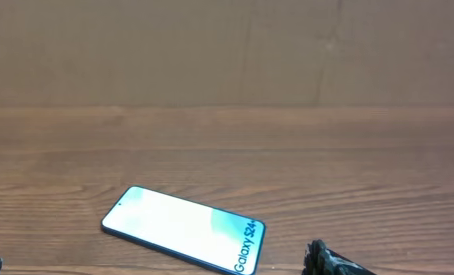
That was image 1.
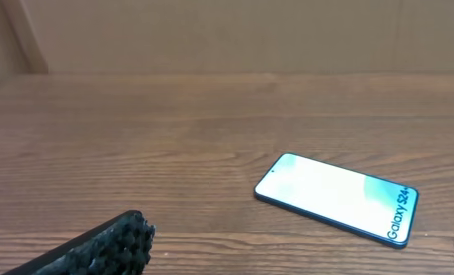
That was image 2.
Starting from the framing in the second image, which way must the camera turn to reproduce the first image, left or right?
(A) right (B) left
A
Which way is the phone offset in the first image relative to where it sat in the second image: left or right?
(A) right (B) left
B
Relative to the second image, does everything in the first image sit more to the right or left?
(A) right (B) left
B
